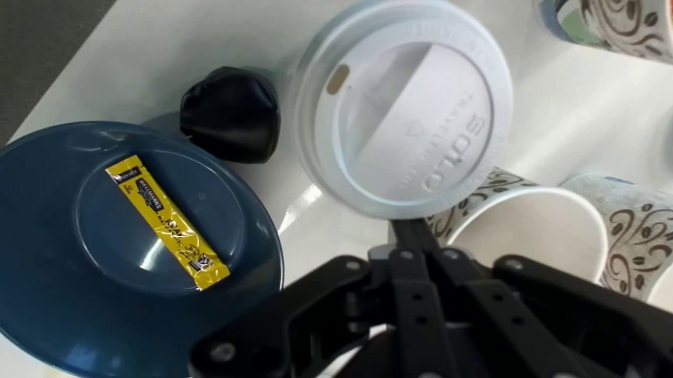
measured depth of pixel (430, 115)	0.14 metres
measured depth of pixel (71, 326)	0.25 metres
measured depth of the dark blue bowl at (48, 220)	0.24 metres
measured depth of the lid at (405, 115)	0.14 metres
measured depth of pixel (165, 222)	0.26 metres
measured depth of pixel (226, 260)	0.29 metres
3D dist the dark blue bowl at (48, 220) to the lid at (405, 115)	0.24 metres
range to pixel (645, 76)	0.27 metres
